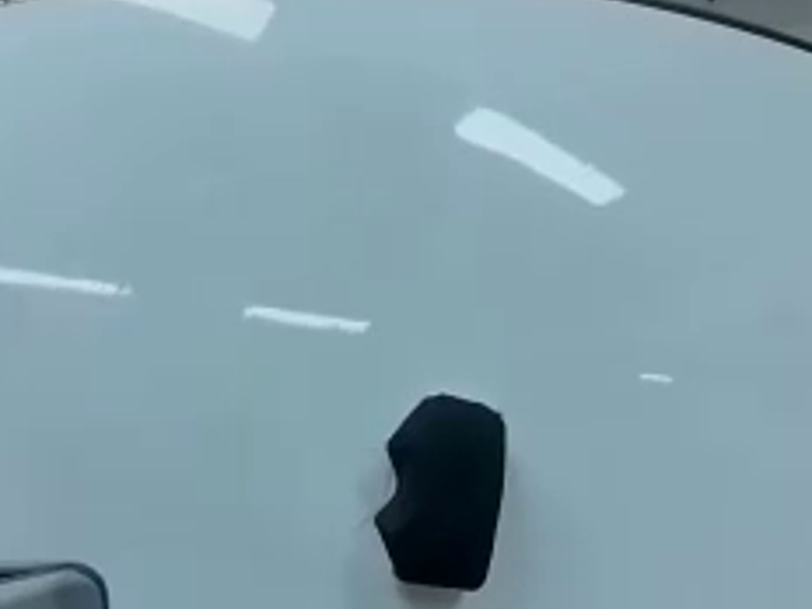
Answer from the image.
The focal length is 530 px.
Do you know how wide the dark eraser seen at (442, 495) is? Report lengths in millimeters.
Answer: 67 mm
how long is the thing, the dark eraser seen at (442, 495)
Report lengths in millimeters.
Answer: 119 mm
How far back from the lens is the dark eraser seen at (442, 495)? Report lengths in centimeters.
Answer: 31.3 cm
